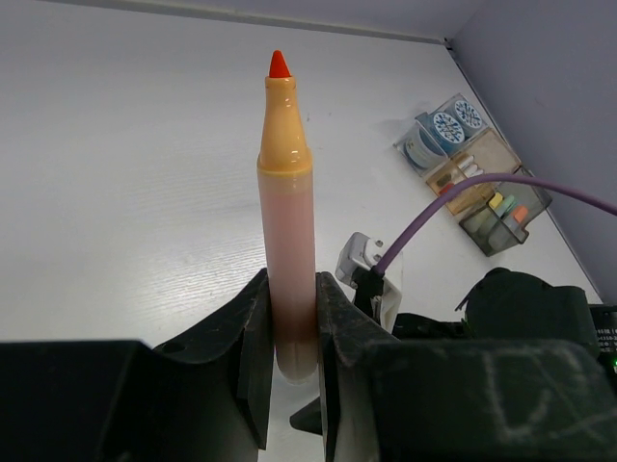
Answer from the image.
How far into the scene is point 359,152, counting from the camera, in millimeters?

575 millimeters

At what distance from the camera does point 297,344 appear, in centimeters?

7.6 centimeters

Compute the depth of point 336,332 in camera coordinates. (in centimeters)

8.4 centimeters

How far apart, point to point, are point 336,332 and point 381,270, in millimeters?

187 millimeters

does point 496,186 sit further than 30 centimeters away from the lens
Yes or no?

yes

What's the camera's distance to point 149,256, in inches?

14.9 inches

